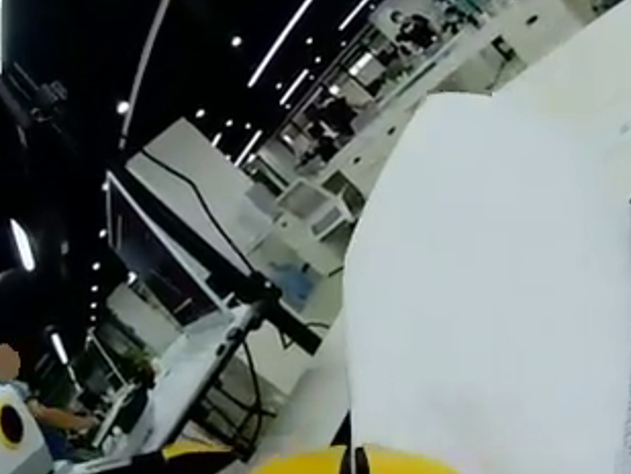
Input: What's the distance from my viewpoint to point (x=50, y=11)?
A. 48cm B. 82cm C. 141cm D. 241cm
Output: D. 241cm
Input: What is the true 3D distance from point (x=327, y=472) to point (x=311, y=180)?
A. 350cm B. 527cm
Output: A. 350cm
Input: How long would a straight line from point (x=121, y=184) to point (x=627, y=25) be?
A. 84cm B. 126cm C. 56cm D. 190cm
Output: A. 84cm
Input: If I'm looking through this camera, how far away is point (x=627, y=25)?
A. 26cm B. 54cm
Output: B. 54cm
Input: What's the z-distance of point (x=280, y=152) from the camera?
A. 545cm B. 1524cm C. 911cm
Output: A. 545cm
